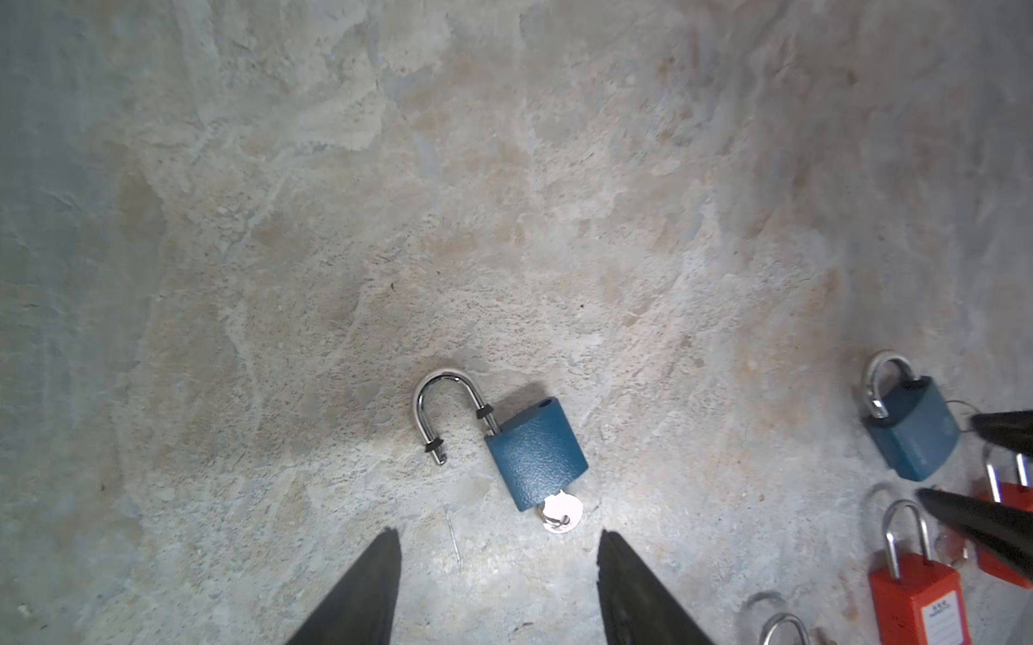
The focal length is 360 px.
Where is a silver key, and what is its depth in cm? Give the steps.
Pixel: (561, 511)
Edges: (543, 519), (582, 505)
Span in the image = √((582 - 543)² + (519 - 505)²) = 41 px
True span ≈ 2.0 cm
Distance = focal length × true span / span in the image = 360 × 2.0 / 41 = 17.6 cm
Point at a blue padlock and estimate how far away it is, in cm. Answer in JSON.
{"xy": [537, 452], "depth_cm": 15.9}
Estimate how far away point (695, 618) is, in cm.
19.2
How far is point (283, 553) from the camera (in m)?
0.150
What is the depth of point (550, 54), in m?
0.175
